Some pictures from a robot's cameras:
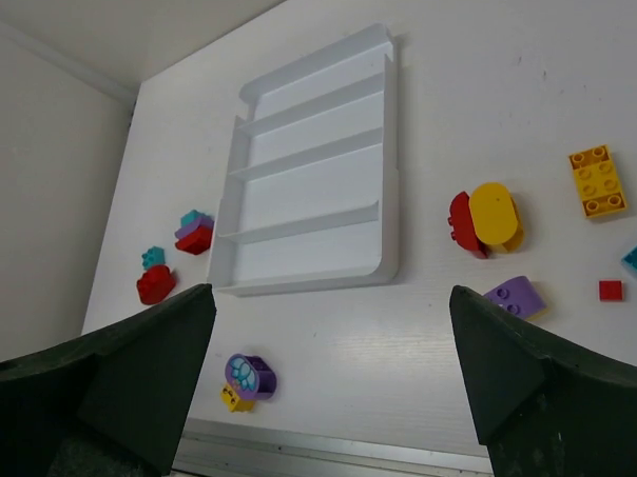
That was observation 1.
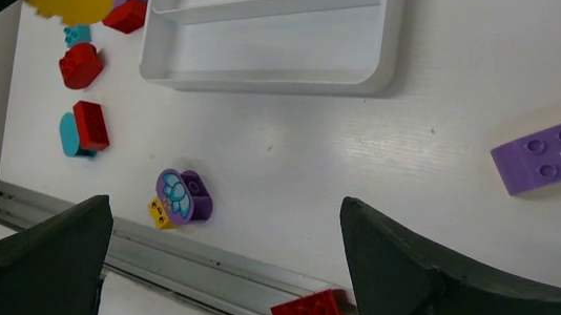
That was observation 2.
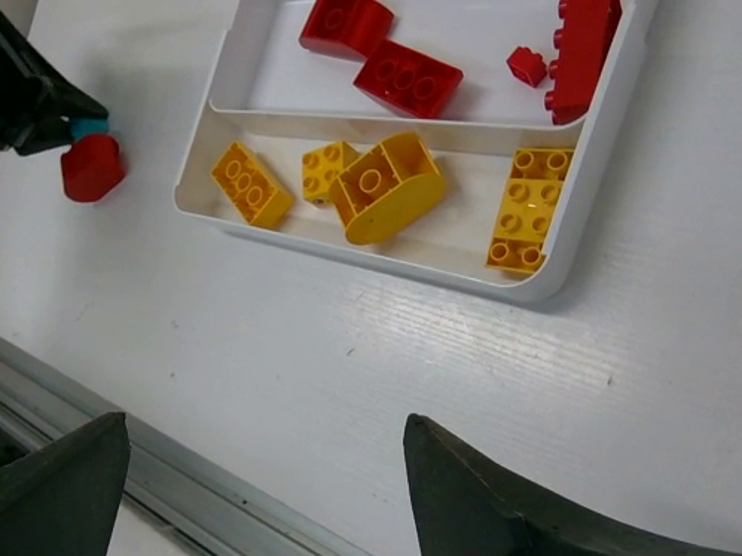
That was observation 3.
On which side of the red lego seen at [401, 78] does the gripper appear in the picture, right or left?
left
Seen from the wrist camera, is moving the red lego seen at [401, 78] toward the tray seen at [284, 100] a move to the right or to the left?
left
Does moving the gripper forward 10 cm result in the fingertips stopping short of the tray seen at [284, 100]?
Yes
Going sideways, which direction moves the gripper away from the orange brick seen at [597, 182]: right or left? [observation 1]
left
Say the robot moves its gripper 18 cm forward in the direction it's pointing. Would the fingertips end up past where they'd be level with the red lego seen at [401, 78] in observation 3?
No
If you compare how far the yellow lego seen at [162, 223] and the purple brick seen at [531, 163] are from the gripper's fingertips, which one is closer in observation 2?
purple brick
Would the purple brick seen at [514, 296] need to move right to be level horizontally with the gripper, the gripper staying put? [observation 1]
No
